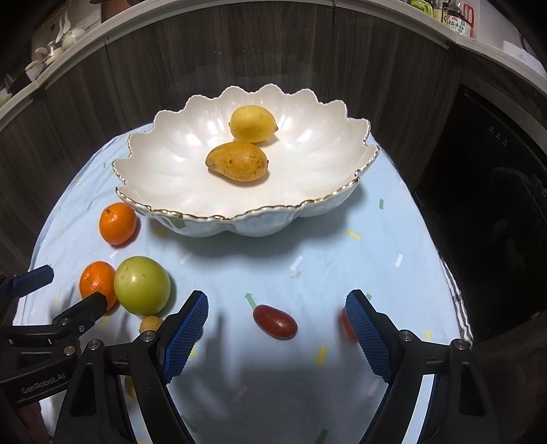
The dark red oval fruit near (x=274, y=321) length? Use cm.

3.4 cm

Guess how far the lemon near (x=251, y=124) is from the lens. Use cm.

23.7 cm

